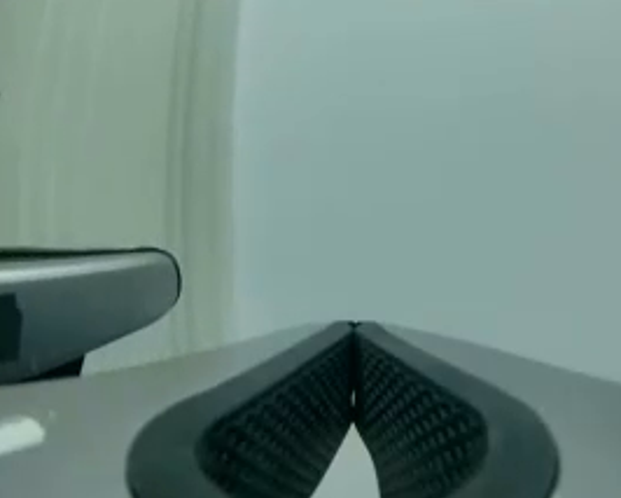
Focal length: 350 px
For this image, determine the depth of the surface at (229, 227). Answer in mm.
477 millimetres
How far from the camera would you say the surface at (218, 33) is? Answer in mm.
439 millimetres
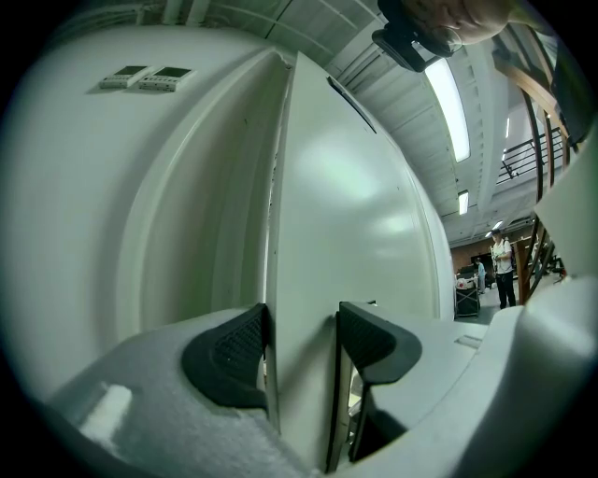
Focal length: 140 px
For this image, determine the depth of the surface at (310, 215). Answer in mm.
108 millimetres
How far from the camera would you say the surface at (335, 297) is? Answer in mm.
104 millimetres
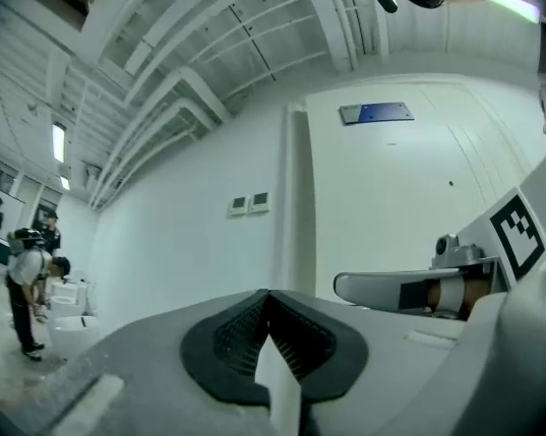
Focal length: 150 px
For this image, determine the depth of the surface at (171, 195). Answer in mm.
967 millimetres
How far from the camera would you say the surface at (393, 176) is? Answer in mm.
386 millimetres
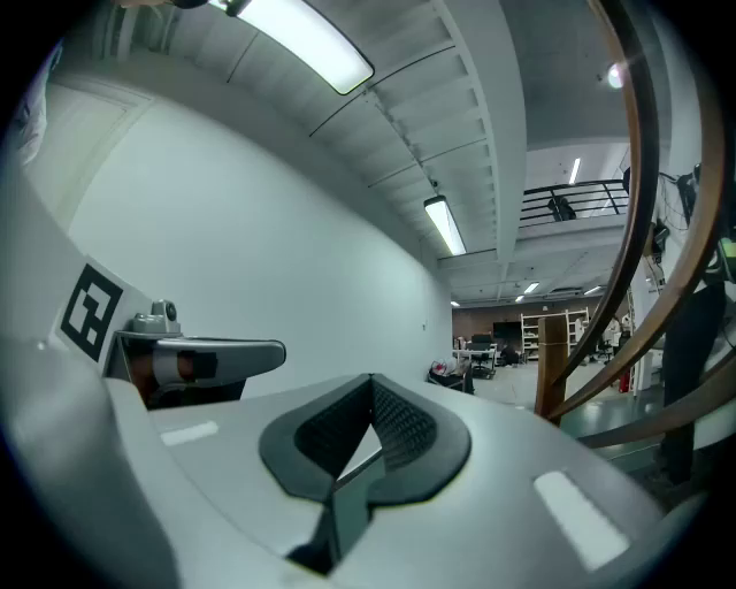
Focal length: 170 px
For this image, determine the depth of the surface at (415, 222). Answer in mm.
2114 millimetres
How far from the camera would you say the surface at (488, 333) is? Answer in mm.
3723 millimetres
